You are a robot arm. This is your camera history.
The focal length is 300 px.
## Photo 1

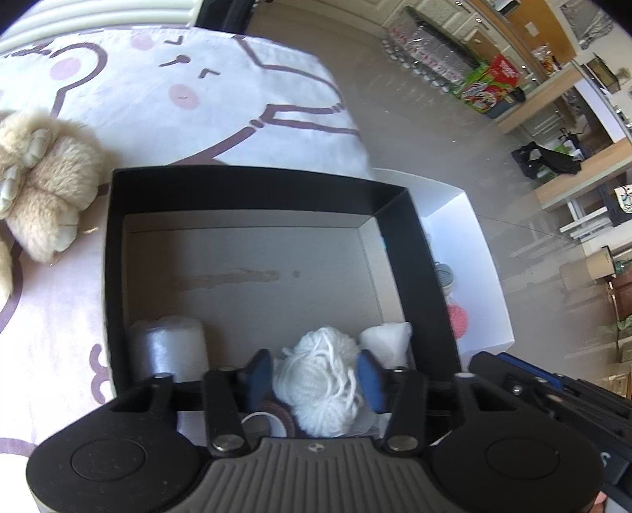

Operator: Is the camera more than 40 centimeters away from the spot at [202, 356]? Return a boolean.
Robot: False
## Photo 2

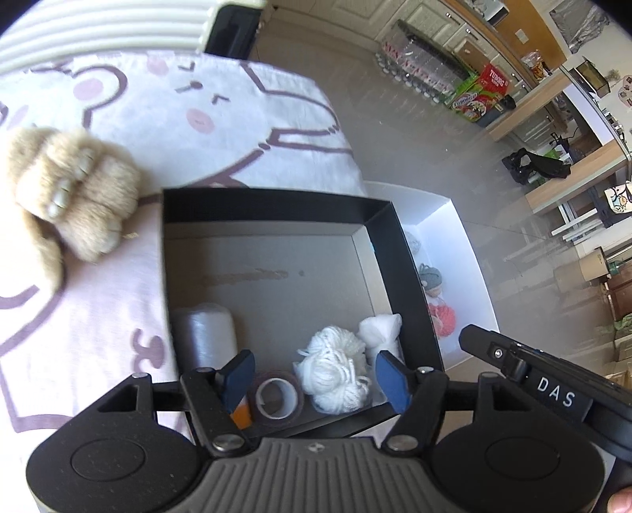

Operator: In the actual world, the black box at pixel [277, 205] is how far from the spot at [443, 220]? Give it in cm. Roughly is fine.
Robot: 48 centimeters.
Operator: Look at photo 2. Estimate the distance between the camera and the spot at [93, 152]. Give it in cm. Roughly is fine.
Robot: 16 centimeters.
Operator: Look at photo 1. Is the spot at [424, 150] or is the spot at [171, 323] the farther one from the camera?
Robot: The spot at [424, 150].
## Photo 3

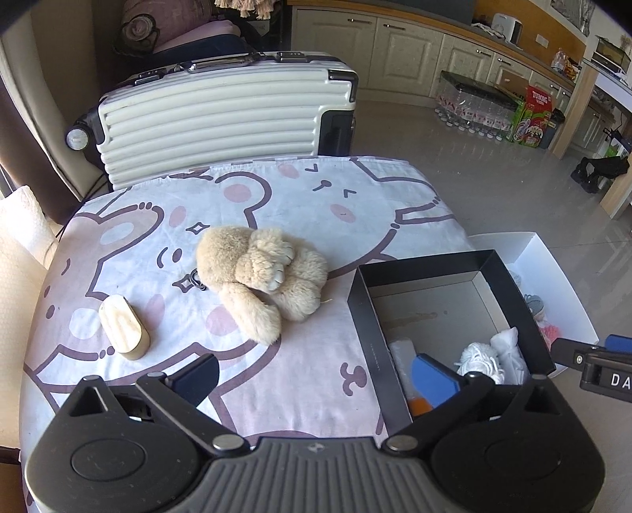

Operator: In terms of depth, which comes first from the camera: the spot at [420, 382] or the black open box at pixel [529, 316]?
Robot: The spot at [420, 382].
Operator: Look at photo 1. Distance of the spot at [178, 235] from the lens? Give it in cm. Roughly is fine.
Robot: 19 centimeters.
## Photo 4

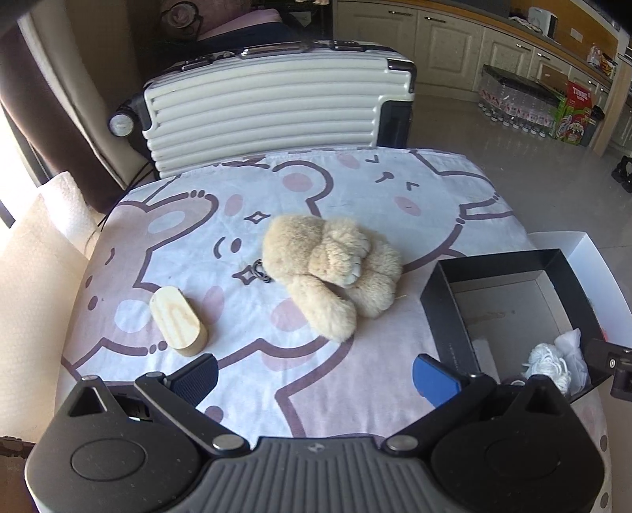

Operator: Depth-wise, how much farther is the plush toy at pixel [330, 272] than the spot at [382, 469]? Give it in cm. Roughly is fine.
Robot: 23 centimeters.
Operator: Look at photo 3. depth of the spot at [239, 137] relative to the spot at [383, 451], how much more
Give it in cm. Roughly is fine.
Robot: 41 centimeters.
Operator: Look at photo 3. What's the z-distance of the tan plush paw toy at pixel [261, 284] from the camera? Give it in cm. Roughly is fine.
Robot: 29 centimeters.
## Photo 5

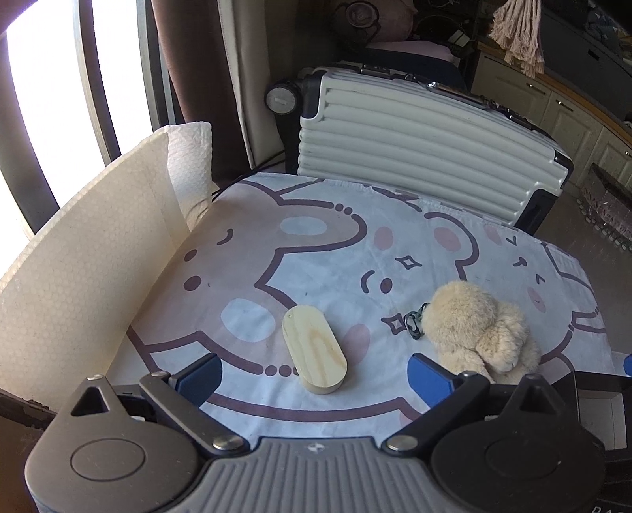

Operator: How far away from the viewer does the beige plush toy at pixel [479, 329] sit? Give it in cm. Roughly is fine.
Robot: 25 centimeters.
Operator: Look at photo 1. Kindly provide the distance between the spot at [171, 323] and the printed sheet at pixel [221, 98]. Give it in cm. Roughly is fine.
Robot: 24 centimeters.
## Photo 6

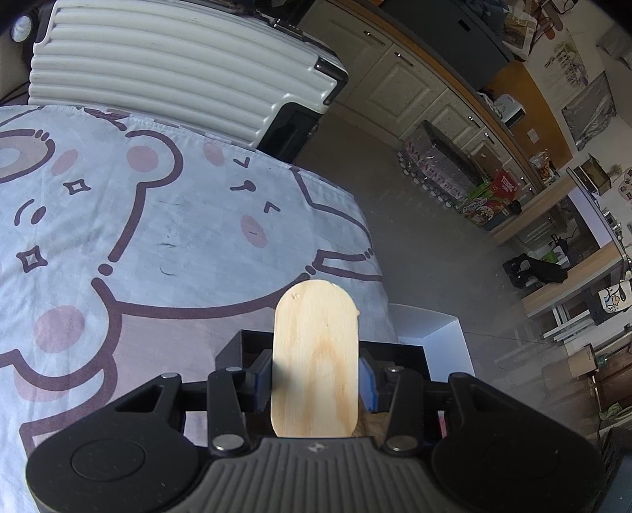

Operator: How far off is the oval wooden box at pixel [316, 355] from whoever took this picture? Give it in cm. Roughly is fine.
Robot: 14 centimeters.
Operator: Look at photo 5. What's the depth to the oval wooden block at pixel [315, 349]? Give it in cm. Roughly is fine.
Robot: 28 centimeters.
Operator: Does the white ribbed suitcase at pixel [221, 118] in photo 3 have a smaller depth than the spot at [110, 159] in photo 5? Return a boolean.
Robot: False
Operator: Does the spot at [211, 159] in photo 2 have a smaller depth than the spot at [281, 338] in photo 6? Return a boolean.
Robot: False
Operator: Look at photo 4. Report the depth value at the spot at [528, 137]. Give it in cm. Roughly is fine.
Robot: 98 centimeters.
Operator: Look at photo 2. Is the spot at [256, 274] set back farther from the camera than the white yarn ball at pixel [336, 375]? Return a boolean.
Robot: True
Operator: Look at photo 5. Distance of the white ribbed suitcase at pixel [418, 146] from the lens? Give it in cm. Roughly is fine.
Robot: 40 centimeters.
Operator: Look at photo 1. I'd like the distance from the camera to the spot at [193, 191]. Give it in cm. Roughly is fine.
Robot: 15 centimeters.
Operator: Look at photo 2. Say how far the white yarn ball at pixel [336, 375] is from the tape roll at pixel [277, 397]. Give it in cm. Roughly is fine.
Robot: 5 centimeters.
